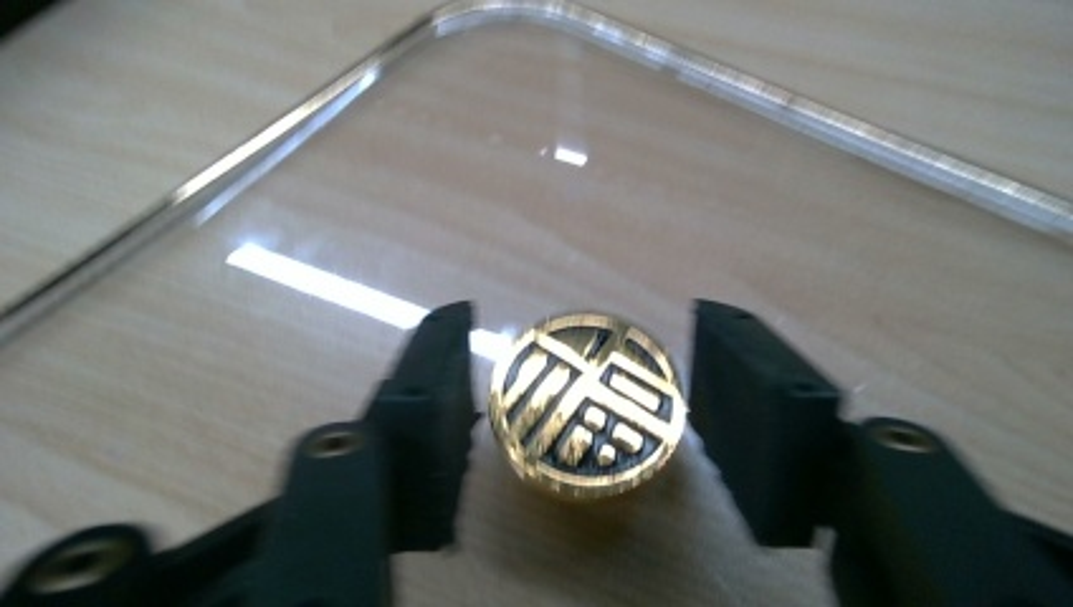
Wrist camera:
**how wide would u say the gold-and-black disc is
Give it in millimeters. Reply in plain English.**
I'd estimate 31 mm.

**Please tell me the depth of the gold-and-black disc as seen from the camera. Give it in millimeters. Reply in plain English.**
Around 90 mm.

